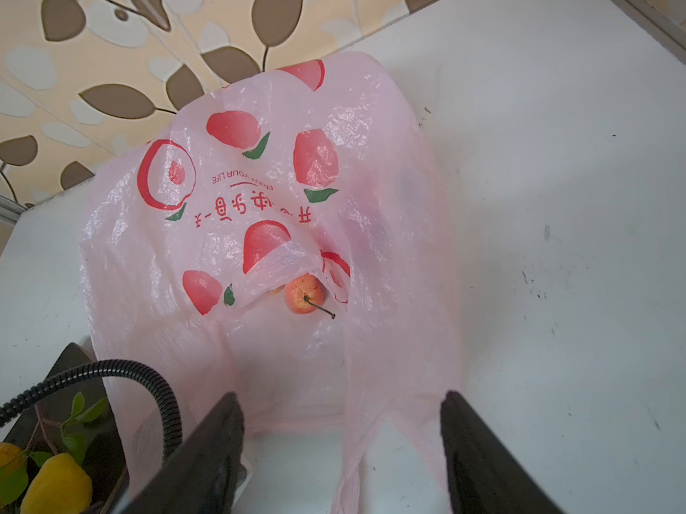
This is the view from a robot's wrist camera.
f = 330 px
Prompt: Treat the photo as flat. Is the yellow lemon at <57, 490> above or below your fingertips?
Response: Below.

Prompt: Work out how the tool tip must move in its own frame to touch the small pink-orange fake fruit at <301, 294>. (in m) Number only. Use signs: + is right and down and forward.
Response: (-0.033, 0.107, 0.186)

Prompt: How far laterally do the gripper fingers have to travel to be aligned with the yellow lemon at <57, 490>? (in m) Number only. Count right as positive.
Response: -0.255

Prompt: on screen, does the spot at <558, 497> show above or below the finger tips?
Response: Below.

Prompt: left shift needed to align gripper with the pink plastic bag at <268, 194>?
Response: Yes.

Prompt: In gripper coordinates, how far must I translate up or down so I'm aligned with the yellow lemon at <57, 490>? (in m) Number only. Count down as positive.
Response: 0.247

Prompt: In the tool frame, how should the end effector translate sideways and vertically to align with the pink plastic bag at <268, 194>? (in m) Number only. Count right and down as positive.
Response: (-0.062, 0.023)

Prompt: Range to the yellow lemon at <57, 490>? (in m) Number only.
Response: 0.295

